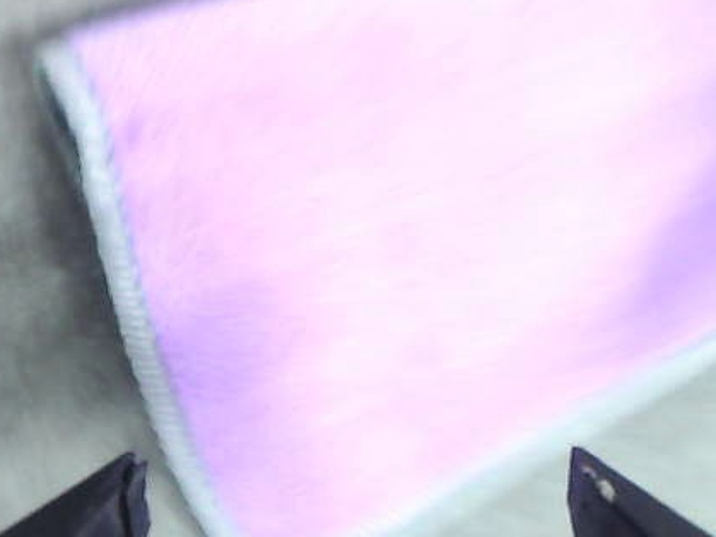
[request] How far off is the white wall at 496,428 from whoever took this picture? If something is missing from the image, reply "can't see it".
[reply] can't see it
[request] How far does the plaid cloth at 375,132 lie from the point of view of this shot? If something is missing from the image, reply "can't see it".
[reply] can't see it
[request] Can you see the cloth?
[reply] yes
